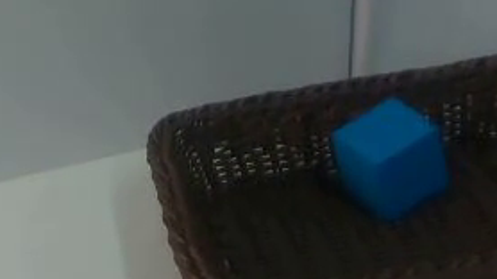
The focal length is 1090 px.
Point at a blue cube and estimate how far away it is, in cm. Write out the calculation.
Position in the image: (390, 151)
Opposite edges: (345, 187), (439, 131)
Size in pixels = sqrt((439 - 345)^2 + (187 - 131)^2) = 109 px
Actual size ≈ 7.0 cm
Depth = focal length * actual size / size in pixels = 1090 * 7.0 / 109 = 70.0 cm
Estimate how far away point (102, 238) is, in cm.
75.1
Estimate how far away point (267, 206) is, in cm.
73.2
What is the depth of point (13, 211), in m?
0.781
